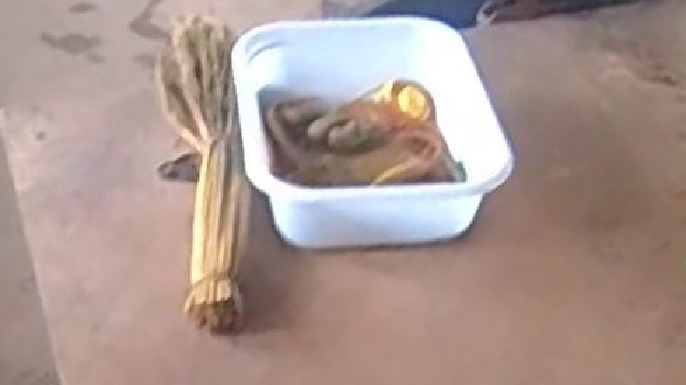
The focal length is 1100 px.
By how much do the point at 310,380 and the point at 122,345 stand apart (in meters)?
0.161

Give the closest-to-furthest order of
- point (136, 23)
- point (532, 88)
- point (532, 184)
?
point (532, 184)
point (532, 88)
point (136, 23)

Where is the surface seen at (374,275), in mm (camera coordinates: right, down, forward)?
(29, 76, 1001)

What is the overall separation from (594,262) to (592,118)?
241mm

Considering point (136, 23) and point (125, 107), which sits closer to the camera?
point (125, 107)

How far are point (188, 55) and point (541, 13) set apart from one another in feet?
1.433

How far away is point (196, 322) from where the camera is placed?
3.022 ft

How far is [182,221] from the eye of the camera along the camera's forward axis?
40.68 inches

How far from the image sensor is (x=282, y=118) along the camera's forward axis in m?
1.096

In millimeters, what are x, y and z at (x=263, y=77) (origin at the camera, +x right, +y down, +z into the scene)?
(-82, -119, 1145)

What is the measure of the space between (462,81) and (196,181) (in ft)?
0.976

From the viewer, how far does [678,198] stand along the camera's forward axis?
1091mm

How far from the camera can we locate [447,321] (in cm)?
95.4

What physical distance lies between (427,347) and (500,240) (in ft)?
0.510

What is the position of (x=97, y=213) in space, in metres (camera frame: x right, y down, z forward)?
(-0.237, 0.020, 1.055)

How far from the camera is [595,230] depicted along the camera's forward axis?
104.4cm

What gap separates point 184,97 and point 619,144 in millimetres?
458

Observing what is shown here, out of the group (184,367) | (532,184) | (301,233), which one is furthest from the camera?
(532,184)

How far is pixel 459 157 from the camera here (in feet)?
3.644

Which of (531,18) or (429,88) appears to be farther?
(531,18)

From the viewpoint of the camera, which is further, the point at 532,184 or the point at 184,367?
the point at 532,184

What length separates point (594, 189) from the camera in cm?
109.8

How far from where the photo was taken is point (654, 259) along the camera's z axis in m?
1.021
